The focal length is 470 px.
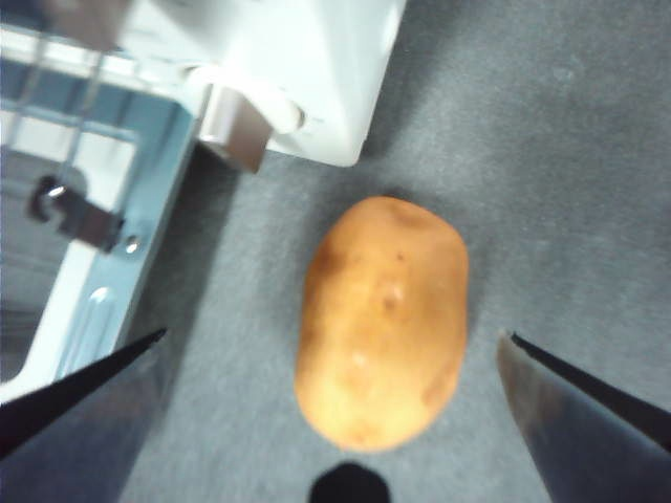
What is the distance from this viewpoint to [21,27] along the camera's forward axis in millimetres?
187

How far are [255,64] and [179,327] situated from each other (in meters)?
0.144

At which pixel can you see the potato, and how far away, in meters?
(384,318), 0.162 meters

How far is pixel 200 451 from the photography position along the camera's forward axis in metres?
0.215

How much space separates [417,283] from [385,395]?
0.131 feet

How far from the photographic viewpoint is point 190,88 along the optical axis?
0.139 m

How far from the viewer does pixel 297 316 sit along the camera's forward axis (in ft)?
0.717

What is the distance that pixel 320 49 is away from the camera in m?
0.108

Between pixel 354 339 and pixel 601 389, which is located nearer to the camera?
pixel 601 389

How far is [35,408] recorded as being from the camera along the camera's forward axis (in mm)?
85

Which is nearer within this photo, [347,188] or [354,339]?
[354,339]

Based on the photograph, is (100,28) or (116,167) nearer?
(100,28)

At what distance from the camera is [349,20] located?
119 mm

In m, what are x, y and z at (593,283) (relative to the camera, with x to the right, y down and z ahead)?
(0.110, 0.015, 0.209)

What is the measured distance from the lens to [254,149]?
0.142 m

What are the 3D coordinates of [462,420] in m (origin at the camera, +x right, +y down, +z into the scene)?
(0.052, 0.075, 0.207)

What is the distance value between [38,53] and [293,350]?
16.2 centimetres

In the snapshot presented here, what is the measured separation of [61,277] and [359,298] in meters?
0.117
